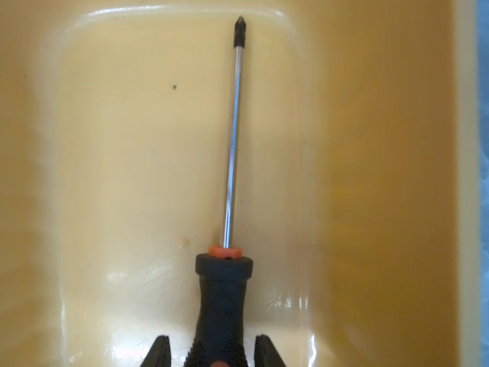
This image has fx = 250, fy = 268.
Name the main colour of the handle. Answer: Black
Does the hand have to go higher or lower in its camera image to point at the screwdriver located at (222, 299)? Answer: up
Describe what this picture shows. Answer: A screwdriver with a black and orange handle lies in a yellowish plastic bin, with the dark tips of a gripper visible at the bottom edge.
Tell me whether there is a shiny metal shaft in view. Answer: Yes, there is a shiny metal shaft in view.
